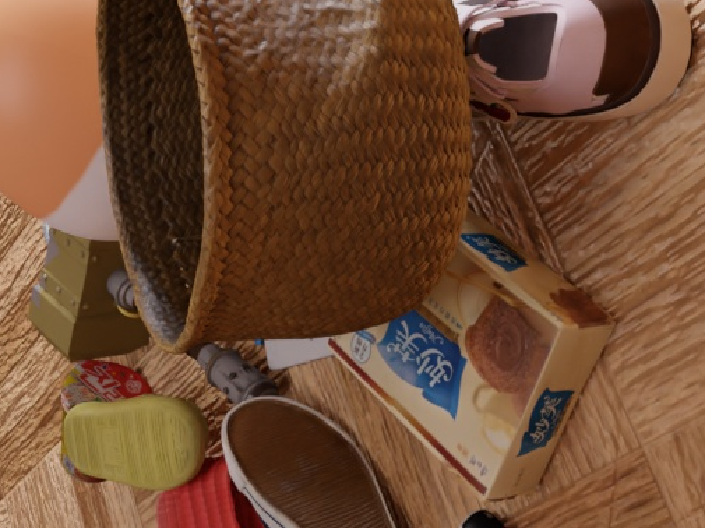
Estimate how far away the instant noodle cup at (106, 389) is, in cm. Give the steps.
Opposite edges: (126, 365), (67, 472)
True size across the line of sight ≈ 13.2 cm
Size in pixels = sqrt((126 - 67)^2 + (472 - 365)^2) = 122 px
Focal length ≈ 1280 px
Distance from the camera = focal length * true size / size in pixels = 1280 * 13.2 / 122 = 138.5 cm
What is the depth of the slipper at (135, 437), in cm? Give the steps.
Opposite edges: (62, 423), (206, 451)
True size across the line of sight ≈ 14.3 cm
Size in pixels = sqrt((206 - 62)^2 + (451 - 423)^2) = 147 px
Distance from the camera = focal length * true size / size in pixels = 1280 * 14.3 / 147 = 124.5 cm
